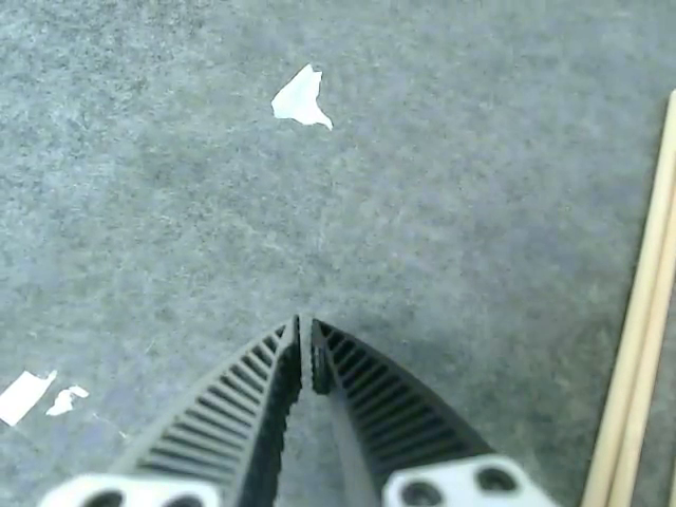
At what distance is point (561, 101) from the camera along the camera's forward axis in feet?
0.583

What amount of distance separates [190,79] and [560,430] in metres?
0.173

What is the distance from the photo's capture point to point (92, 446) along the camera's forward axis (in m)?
0.142

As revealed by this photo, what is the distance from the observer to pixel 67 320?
0.152 meters

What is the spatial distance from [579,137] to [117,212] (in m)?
0.165

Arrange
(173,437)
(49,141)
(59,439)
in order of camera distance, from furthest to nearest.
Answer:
(49,141) → (59,439) → (173,437)

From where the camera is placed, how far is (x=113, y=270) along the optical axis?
15.6cm

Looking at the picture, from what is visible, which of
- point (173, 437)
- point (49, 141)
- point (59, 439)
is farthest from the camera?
point (49, 141)

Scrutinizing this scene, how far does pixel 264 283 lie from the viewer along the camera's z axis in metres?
0.157

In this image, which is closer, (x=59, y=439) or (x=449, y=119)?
(x=59, y=439)

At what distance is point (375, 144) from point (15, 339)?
0.134 m

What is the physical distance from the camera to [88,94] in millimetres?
174

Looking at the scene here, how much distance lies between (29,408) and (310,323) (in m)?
0.088

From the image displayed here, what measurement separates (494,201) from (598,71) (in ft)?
0.227

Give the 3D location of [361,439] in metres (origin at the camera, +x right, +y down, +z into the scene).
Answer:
(0.004, 0.033, 0.086)

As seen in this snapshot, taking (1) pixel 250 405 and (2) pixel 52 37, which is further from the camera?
(2) pixel 52 37

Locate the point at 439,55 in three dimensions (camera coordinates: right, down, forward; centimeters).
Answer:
(3.9, -7.6, 18.2)

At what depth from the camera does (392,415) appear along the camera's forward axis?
3.64 inches

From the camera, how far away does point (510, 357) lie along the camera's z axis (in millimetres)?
152

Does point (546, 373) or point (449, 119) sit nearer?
point (546, 373)

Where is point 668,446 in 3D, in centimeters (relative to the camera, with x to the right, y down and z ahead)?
(10.2, 5.9, 14.6)

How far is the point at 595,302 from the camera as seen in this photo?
15.8 centimetres

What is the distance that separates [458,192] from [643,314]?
0.070 meters
